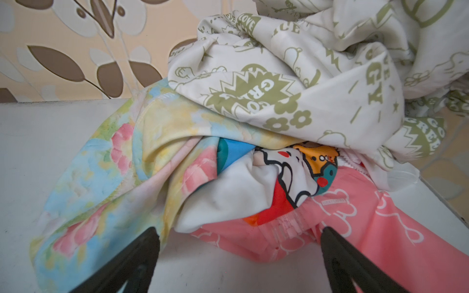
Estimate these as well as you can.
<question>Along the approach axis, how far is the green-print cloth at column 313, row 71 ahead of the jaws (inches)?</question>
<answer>2.6 inches</answer>
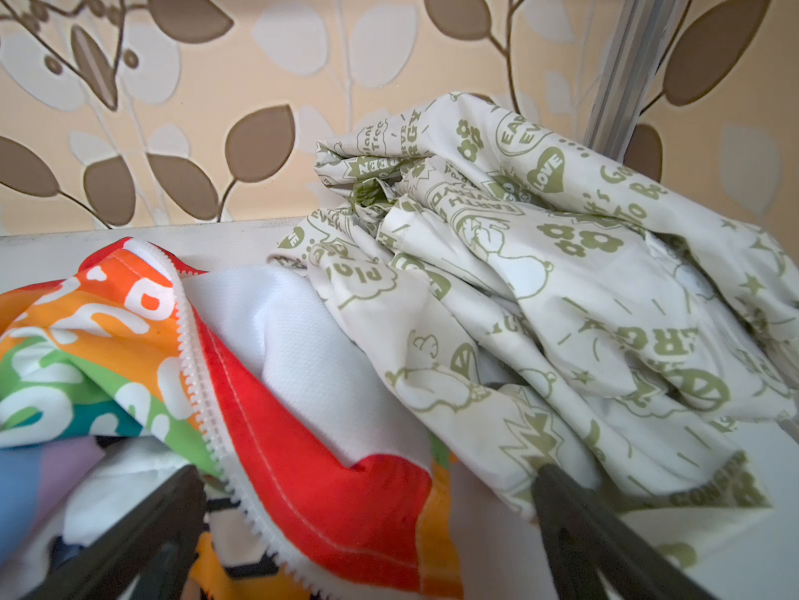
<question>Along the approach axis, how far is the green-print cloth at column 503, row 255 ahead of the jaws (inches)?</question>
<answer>3.3 inches</answer>
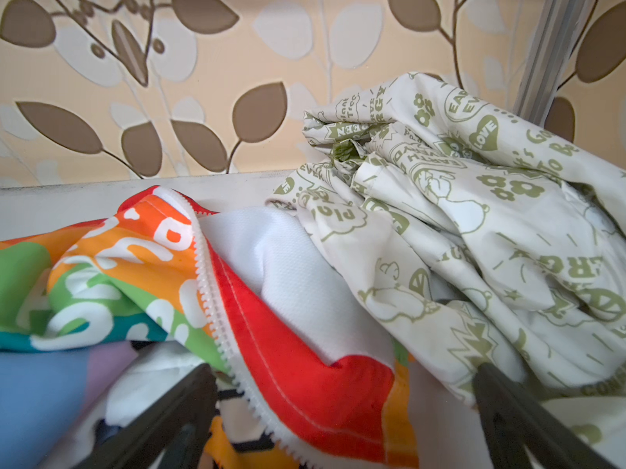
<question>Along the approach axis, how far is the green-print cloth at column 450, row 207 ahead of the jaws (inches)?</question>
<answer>3.1 inches</answer>
